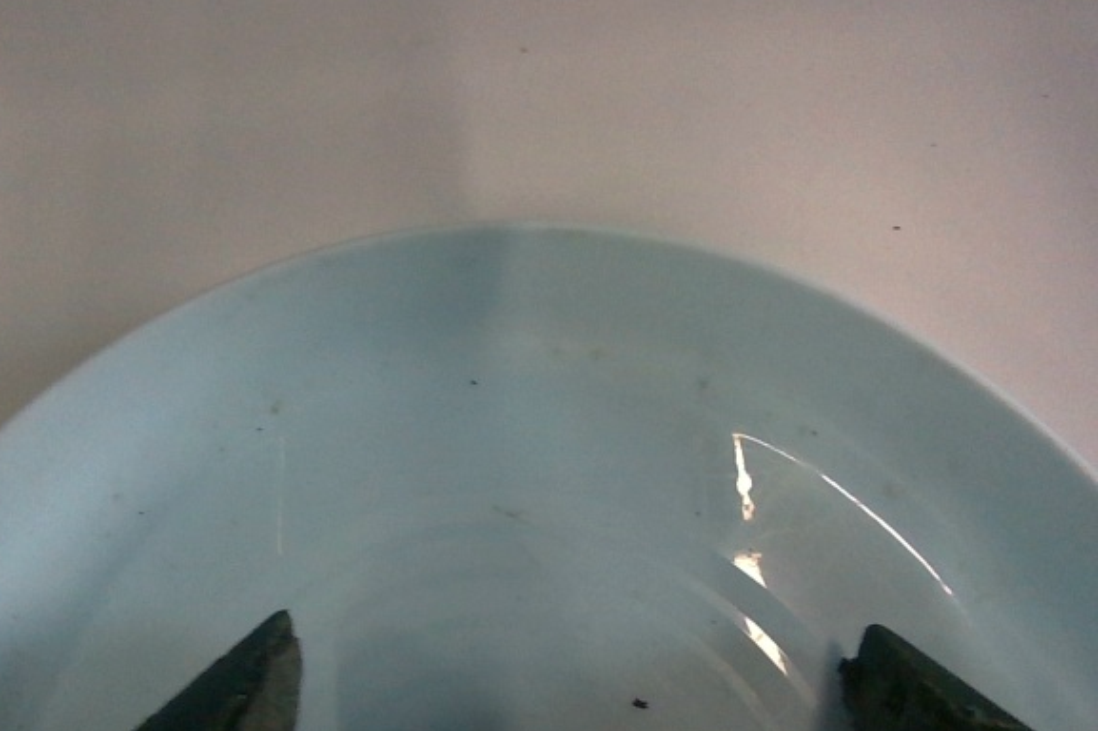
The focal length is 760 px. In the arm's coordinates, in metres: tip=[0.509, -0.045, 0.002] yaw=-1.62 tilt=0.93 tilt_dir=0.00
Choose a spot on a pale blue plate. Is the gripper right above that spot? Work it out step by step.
Pale blue plate: at (491, 415)
Spot straight below the gripper: (570, 644)
Error right in the image ≈ -0.012 m
Error up in the image ≈ 0.034 m
Image right, in the arm's axes = (cos(yaw), sin(yaw)) = (cos(-1.62), sin(-1.62)) = (-0.049, -0.999)
Image up, in the arm's axes = (-sin(yaw), cos(yaw)) = (0.999, -0.049)
Move = error right × image right + error up × image up = -0.012 × (-0.049, -0.999) + 0.034 × (0.999, -0.049) = (0.035, 0.010) m
Target = tip + move = (0.509, -0.045) + (0.035, 0.010) = (0.544, -0.035) m
Length of the move = √(0.035² + 0.010²) = 0.036 m
Lined up (within 0.02 m)? 0.036 ≥ 0.02, so no
